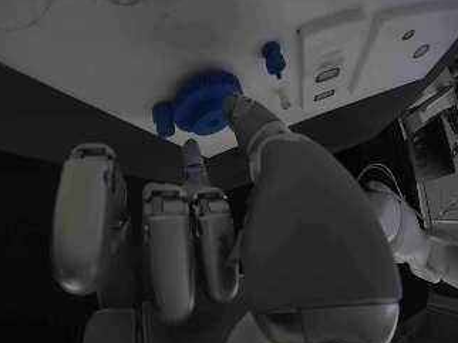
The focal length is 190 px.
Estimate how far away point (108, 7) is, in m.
0.069
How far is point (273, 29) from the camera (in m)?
0.114
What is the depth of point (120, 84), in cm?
11.8
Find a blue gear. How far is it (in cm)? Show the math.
Pixel: (198, 103)
Endpoints: (189, 131), (219, 71)
Apparent size = sqrt((219 - 189)^2 + (131 - 71)^2) = 67 px
Real size ≈ 5.0 cm
Depth = focal length * real size / apparent size = 190 * 5.0 / 67 = 14.2 cm
